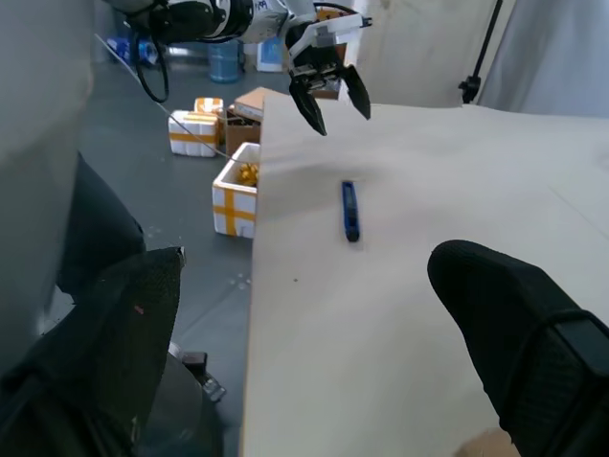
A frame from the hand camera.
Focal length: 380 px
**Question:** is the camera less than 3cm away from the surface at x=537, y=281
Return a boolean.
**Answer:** false

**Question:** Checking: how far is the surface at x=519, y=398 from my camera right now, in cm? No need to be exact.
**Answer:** about 7cm

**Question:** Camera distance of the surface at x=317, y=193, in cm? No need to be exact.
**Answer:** about 45cm

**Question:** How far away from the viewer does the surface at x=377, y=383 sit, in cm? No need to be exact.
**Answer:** about 25cm

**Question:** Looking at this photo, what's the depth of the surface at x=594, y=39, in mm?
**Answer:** about 941mm

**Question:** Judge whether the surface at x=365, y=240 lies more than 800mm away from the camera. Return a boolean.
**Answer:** false

